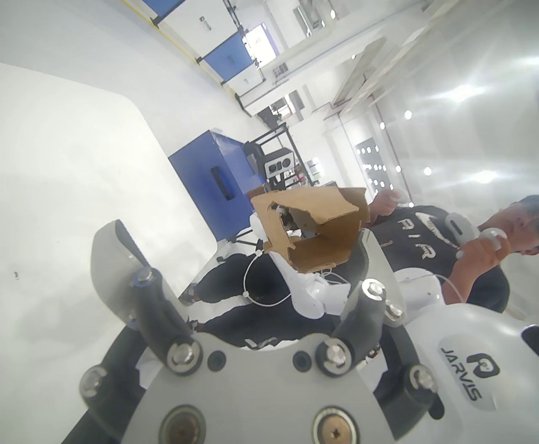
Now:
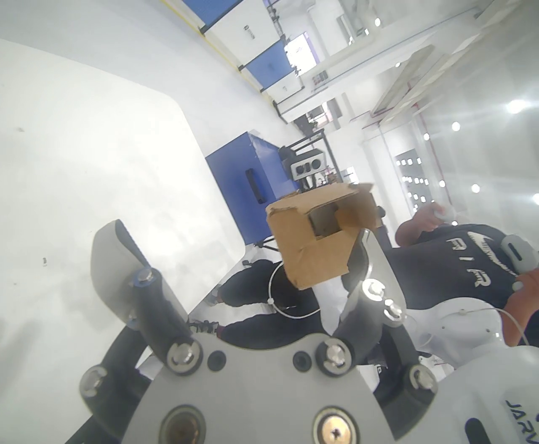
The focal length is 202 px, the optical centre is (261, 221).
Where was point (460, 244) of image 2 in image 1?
[409, 224]
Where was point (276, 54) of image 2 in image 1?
[235, 46]
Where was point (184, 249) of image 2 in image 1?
[155, 252]
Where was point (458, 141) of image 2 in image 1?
[411, 129]
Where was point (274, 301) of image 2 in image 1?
[249, 294]
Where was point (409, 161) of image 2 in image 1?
[368, 149]
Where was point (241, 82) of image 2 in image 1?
[200, 74]
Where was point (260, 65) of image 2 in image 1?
[219, 57]
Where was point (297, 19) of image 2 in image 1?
[255, 10]
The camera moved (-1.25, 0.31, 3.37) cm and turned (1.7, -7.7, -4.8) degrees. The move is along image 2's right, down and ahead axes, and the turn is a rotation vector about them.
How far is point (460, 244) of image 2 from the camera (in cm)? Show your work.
Match in image 1: (409, 224)
Lens distortion: too large to triangulate
Depth by eye ≈ 67.5 cm
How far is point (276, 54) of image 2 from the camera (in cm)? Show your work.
Match in image 1: (235, 46)
Lens distortion: too large to triangulate
Depth by eye ≈ 410.7 cm
